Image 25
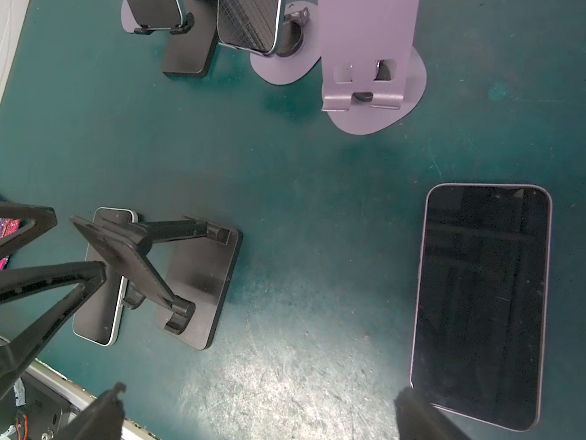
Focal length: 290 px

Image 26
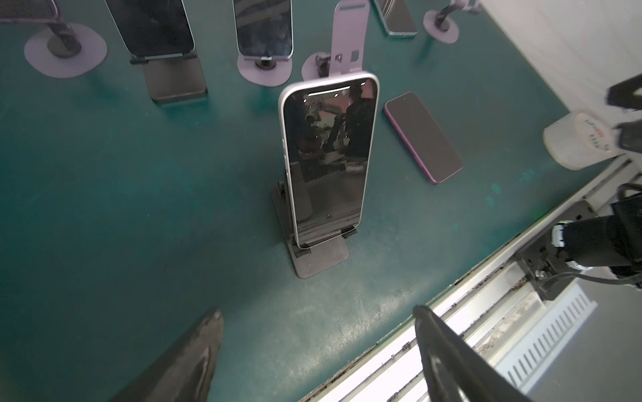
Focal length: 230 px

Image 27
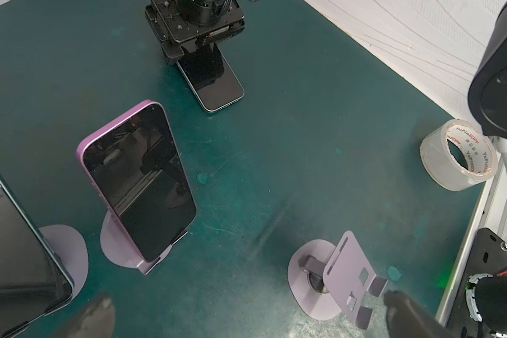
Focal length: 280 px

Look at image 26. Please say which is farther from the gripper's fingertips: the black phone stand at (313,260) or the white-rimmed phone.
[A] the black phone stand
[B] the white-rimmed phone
A
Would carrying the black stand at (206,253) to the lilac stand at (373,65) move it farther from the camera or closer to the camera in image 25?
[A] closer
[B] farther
A
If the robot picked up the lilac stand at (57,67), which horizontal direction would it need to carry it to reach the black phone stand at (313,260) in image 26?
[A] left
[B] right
B
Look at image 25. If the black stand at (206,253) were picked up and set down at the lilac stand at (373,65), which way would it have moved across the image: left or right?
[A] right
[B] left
A
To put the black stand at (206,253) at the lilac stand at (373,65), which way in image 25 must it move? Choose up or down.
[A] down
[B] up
B
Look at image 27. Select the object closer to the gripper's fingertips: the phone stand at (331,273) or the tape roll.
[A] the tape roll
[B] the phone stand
B
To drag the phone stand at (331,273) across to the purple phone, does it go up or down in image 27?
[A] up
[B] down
A
